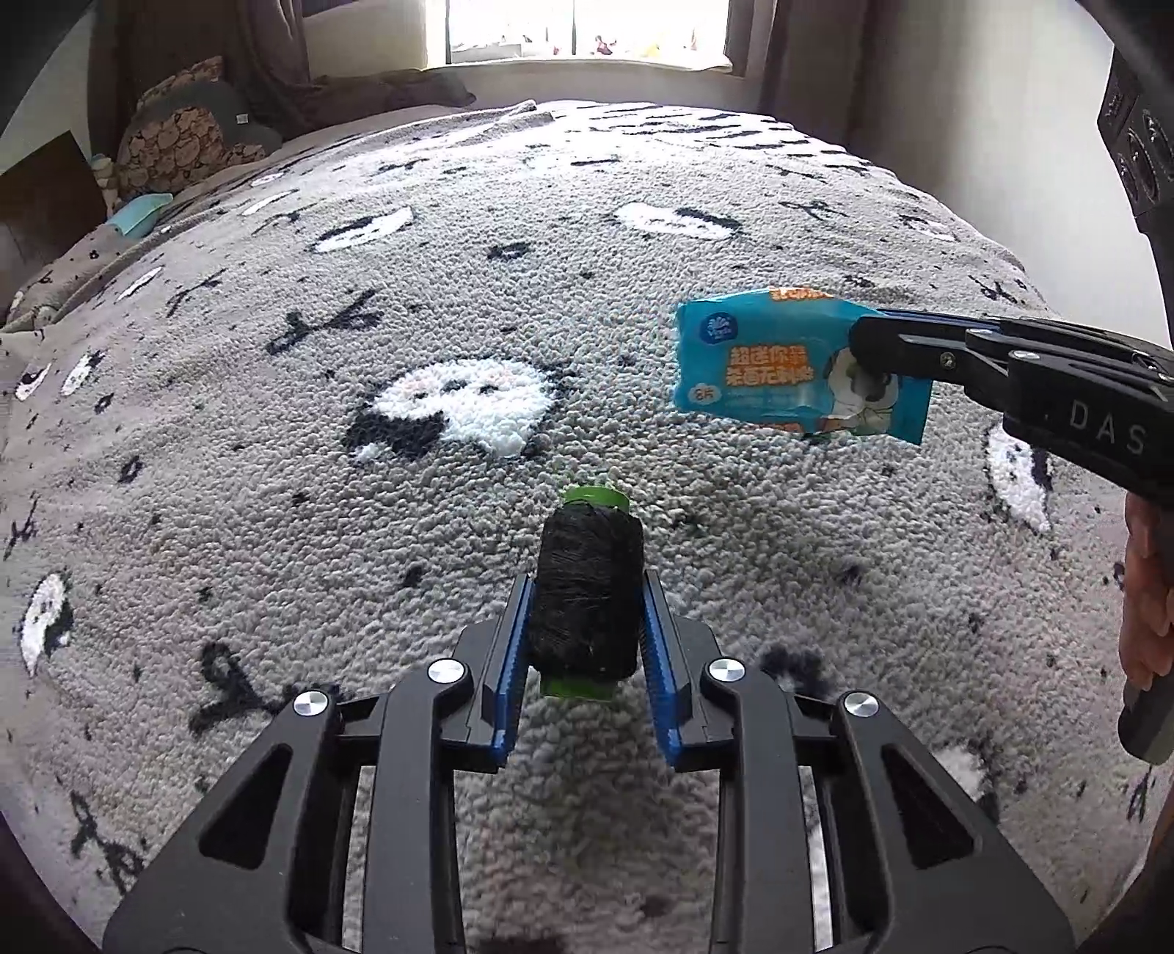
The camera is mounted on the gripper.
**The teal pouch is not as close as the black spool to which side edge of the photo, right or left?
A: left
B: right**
A

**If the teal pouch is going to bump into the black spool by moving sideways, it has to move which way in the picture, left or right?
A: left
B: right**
A

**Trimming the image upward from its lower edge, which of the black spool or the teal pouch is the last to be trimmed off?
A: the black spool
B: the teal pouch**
B

